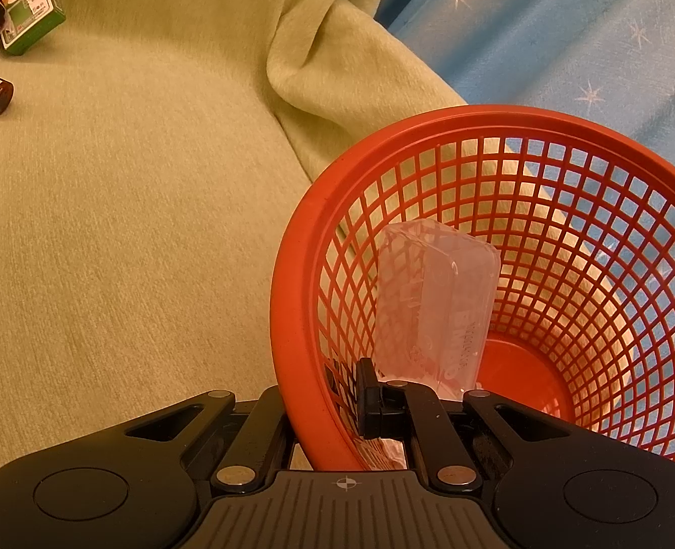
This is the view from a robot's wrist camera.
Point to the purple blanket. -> There isn't a purple blanket in this view.
